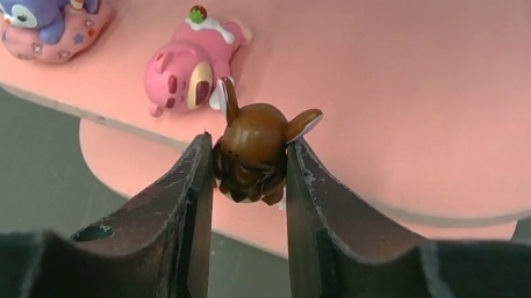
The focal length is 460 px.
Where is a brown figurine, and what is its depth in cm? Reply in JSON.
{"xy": [256, 138], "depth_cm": 13.1}
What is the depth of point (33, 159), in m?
0.462
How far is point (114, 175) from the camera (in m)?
0.406
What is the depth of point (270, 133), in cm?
13.2
